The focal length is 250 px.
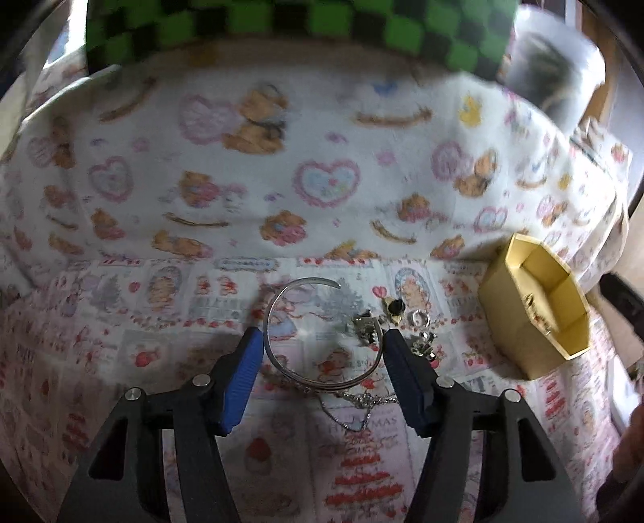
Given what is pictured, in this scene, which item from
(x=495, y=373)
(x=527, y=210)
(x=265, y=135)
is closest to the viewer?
(x=265, y=135)

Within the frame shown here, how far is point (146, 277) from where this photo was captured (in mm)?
146

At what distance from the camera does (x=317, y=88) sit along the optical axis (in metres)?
0.09

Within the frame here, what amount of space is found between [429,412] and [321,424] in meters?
0.07

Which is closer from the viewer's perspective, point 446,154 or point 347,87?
point 347,87

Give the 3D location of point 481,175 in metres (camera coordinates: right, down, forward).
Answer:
(0.103, -0.060, 0.125)

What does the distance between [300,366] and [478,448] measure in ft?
0.41

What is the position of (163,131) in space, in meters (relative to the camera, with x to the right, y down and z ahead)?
(-0.076, -0.067, 0.088)

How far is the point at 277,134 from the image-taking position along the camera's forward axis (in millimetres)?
103

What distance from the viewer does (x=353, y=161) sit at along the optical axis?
0.12 meters

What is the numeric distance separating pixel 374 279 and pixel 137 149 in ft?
0.55

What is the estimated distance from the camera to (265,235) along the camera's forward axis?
0.513ft

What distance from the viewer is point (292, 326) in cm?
14.1

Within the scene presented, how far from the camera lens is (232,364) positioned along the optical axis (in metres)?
0.08

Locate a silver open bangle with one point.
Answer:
[281, 354]

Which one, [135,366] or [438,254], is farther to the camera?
[438,254]

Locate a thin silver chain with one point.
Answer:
[354,402]

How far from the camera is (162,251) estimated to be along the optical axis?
0.15m

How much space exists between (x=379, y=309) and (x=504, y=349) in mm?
105
